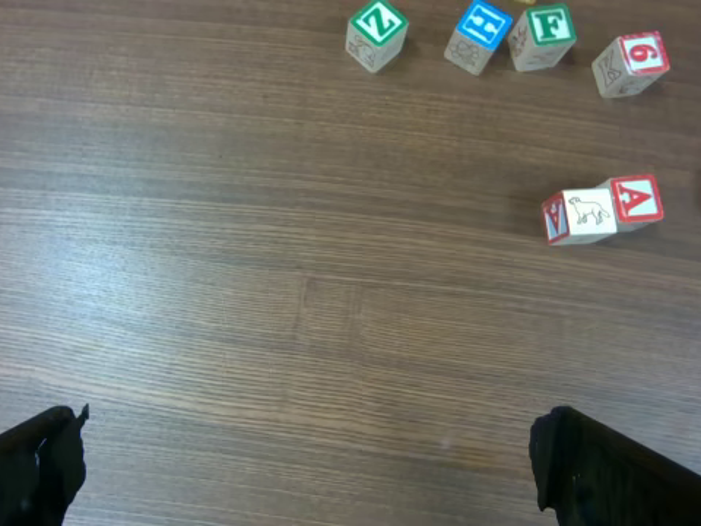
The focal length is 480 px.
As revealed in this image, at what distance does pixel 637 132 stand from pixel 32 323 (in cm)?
43.4

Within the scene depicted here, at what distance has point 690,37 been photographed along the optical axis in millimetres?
368

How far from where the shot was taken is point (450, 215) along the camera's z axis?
327mm

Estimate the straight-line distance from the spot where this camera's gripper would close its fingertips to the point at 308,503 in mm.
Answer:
220

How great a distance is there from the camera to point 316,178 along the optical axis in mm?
326

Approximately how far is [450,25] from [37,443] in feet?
1.219

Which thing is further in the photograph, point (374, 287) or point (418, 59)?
point (418, 59)

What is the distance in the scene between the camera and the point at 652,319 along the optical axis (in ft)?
1.056

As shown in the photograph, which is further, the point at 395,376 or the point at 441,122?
the point at 441,122

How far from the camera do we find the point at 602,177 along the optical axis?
0.340 metres

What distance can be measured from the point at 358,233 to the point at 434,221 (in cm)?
5.2

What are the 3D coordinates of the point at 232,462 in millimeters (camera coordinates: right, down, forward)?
(-72, 122, 285)

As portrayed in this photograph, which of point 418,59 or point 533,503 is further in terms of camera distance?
point 418,59

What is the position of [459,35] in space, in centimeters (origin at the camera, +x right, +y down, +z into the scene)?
(7.3, -15.4, 32.6)

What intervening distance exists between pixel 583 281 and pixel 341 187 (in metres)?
0.173

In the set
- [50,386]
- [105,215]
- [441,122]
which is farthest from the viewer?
[441,122]

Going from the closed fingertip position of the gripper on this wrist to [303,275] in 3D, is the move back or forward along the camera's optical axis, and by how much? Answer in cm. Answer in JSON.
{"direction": "forward", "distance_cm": 21.7}

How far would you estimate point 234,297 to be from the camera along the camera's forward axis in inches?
12.03

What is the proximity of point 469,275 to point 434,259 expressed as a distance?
2.5 centimetres

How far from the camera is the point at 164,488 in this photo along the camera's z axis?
279 millimetres

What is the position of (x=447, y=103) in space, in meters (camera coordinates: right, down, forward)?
(0.069, -0.114, 0.344)

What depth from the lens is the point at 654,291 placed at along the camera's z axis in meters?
0.326

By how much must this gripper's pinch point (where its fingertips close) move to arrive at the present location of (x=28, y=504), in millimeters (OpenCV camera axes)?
(-47, 7, -19)

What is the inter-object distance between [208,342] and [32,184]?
6.55 inches

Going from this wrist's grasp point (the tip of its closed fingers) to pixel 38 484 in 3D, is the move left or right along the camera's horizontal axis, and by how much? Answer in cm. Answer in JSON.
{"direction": "left", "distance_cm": 4.6}

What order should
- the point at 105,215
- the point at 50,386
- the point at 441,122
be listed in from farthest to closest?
the point at 441,122, the point at 105,215, the point at 50,386

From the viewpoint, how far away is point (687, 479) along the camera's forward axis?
0.069 meters
